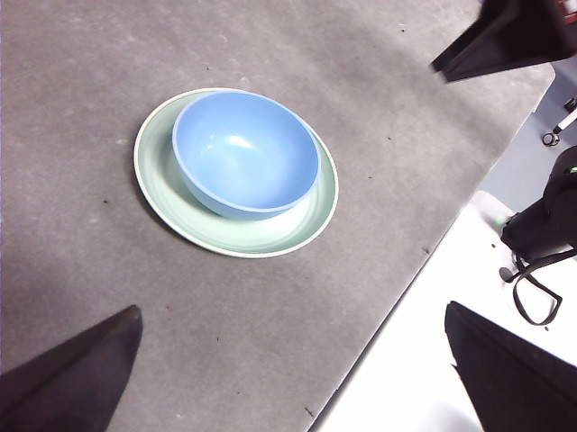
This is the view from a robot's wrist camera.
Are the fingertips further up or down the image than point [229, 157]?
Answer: Down
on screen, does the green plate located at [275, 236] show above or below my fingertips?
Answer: Above
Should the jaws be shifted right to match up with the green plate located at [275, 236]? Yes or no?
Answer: No
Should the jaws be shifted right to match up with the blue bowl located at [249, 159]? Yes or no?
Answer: No
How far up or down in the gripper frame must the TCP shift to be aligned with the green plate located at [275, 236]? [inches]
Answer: down 3.4
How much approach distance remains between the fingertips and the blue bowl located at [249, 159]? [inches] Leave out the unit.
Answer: 12.5
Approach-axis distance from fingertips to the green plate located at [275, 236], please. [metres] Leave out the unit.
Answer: 0.258
